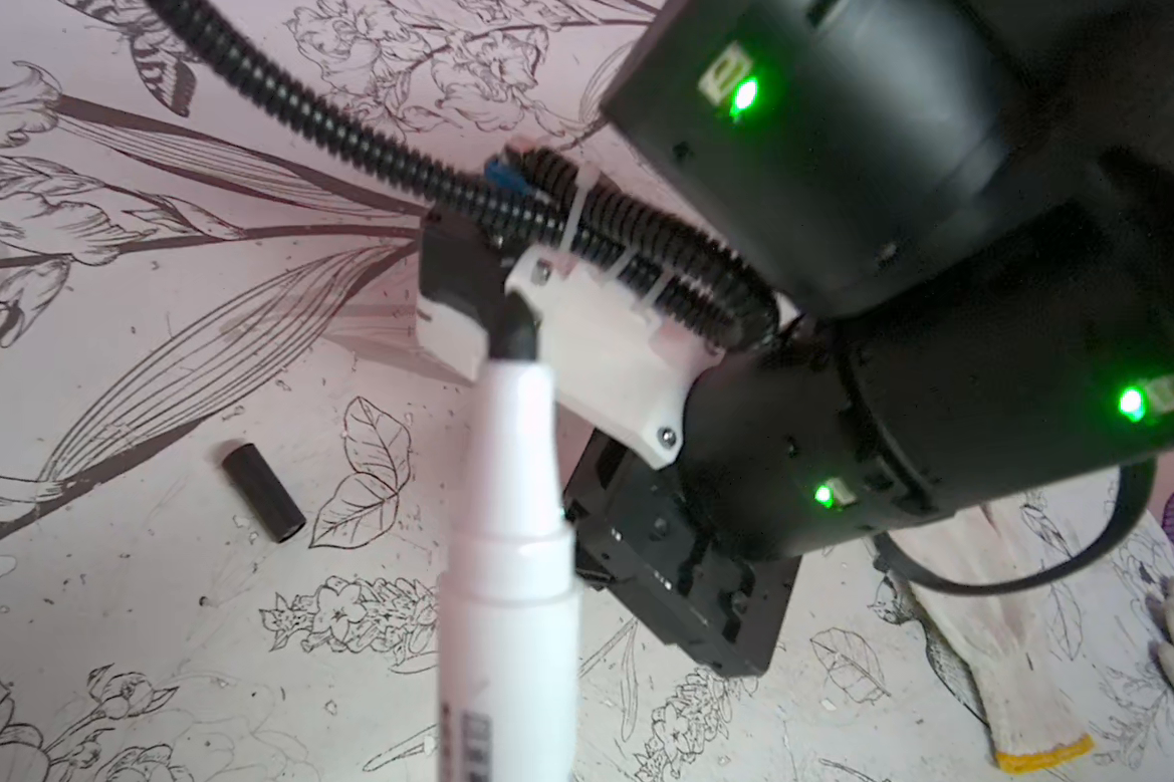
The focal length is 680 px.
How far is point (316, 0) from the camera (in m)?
0.377
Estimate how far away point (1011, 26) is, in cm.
9.8
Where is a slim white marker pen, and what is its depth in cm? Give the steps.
Pixel: (506, 592)
Opposite edges: (438, 692), (575, 693)
Span in pixels = sqrt((575 - 438)^2 + (693 - 692)^2) = 137 px
Physical span: about 1.2 cm
Distance = focal length * physical span / span in pixels = 680 * 1.2 / 137 = 6.0 cm
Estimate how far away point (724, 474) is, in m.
0.179
